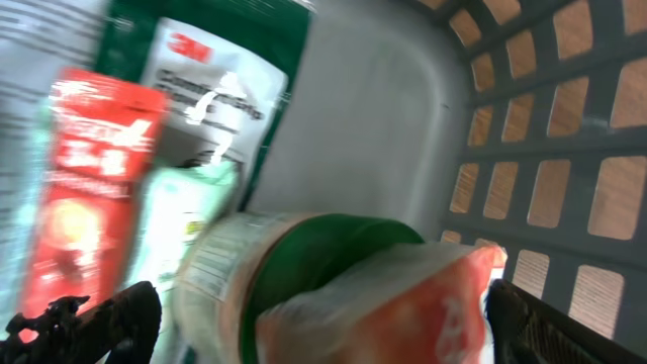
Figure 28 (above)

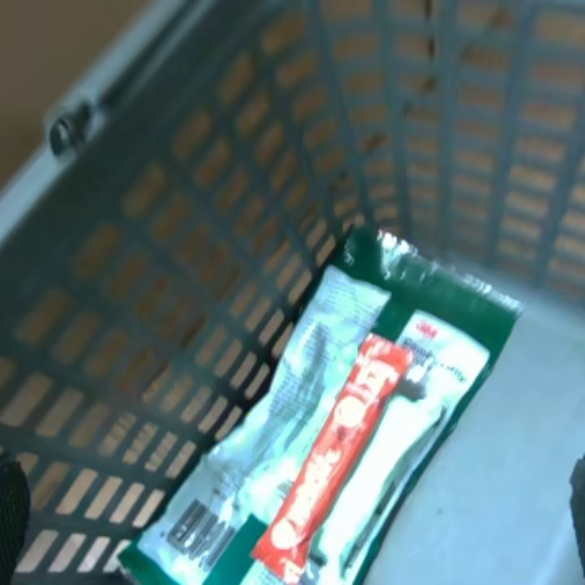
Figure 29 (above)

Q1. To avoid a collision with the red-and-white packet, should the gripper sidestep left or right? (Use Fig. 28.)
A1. Right

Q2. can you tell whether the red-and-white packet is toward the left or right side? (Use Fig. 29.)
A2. Right

